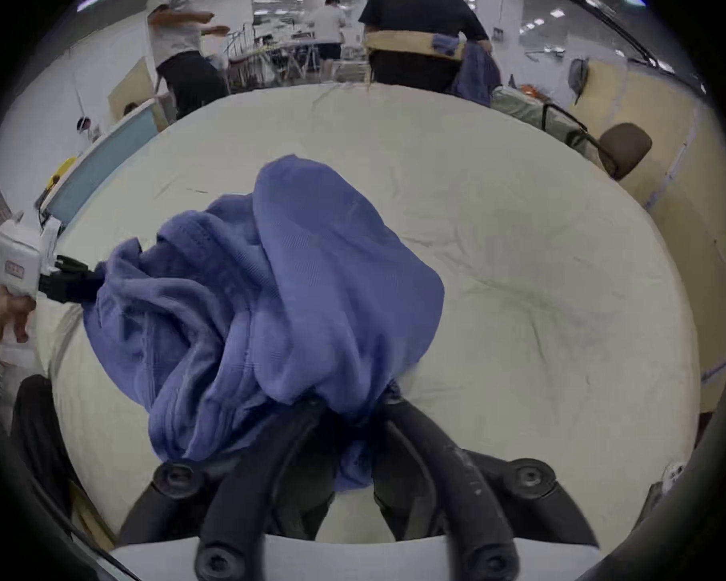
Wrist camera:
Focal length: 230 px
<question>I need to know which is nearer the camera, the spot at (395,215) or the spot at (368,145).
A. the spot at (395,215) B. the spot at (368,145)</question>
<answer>A. the spot at (395,215)</answer>
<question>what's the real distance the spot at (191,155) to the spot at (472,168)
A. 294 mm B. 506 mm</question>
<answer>B. 506 mm</answer>
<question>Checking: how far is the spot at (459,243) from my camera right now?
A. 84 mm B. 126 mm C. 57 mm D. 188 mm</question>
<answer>D. 188 mm</answer>
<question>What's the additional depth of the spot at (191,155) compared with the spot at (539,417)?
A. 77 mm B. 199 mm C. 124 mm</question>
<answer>B. 199 mm</answer>
